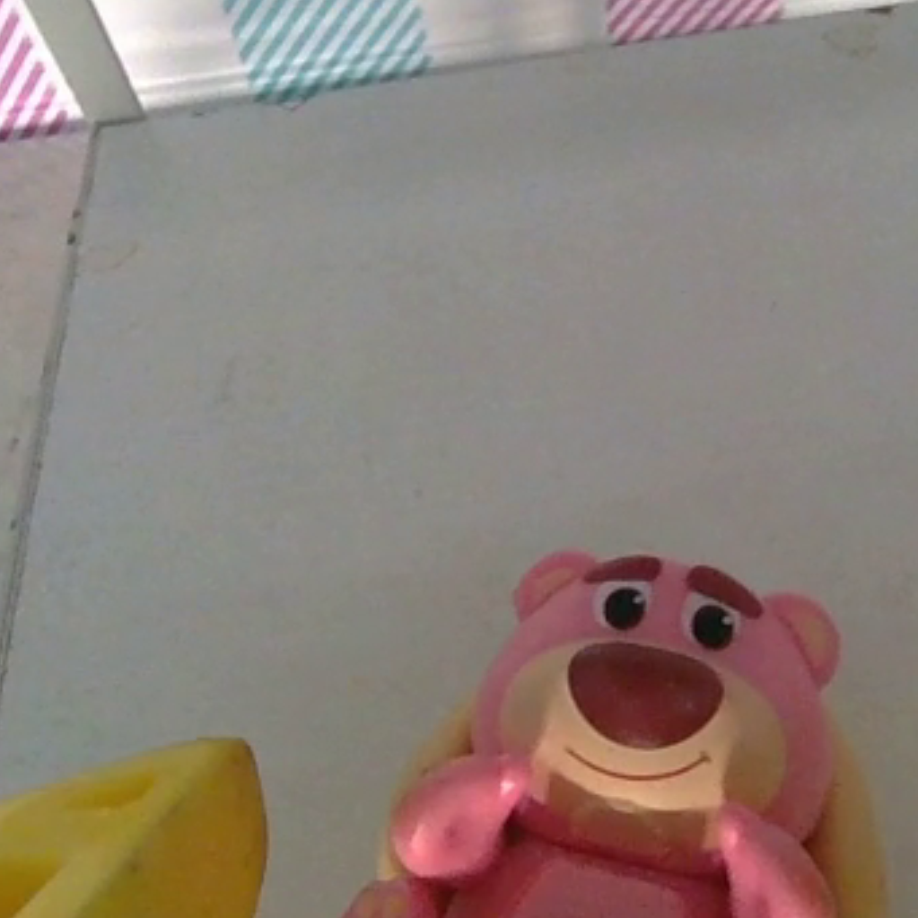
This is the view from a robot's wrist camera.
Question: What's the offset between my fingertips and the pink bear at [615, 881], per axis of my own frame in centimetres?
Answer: Travel 0.1 cm right, 0.6 cm down and 0.4 cm back.

